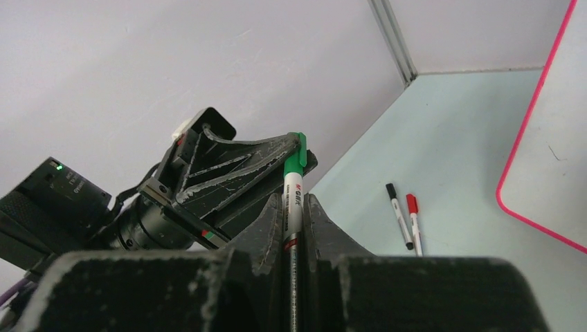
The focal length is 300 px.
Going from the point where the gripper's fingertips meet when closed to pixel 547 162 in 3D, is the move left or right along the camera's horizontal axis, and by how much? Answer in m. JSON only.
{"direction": "right", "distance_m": 0.283}

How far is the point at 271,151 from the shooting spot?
184mm

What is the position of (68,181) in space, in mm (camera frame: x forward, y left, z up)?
(215, 166, -10)

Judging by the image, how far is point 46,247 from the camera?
21.1 centimetres

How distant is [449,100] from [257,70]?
0.41 meters

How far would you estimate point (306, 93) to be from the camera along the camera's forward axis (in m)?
0.68

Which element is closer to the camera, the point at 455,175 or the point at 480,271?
the point at 480,271

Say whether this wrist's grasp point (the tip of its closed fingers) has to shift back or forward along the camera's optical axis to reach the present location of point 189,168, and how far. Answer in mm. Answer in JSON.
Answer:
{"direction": "forward", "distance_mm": 59}

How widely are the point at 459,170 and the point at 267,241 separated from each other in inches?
18.99

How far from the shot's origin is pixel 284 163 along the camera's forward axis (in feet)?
0.58

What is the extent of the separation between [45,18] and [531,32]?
81.1 centimetres

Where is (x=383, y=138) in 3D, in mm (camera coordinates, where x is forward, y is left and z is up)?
(656, -192, 63)

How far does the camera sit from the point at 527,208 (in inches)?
13.68

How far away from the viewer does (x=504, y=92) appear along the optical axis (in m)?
0.56

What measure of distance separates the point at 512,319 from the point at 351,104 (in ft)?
2.47

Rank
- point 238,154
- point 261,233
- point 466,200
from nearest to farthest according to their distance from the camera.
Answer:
1. point 261,233
2. point 238,154
3. point 466,200

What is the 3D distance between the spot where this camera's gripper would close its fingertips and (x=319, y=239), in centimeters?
6.2

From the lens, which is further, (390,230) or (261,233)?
(390,230)

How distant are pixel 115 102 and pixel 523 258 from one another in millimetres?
637

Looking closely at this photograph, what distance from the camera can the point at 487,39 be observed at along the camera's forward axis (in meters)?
0.60

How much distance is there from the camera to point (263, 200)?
19.1 cm

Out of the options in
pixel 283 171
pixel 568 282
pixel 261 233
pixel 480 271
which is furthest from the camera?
pixel 568 282

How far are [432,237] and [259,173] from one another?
33.9 cm

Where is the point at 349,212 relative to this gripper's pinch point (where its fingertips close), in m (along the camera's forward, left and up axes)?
(0.400, -0.099, -0.067)

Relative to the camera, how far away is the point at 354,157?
0.66 m

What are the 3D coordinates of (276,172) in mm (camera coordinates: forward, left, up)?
(184, 12, -3)

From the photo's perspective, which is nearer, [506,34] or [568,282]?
[568,282]
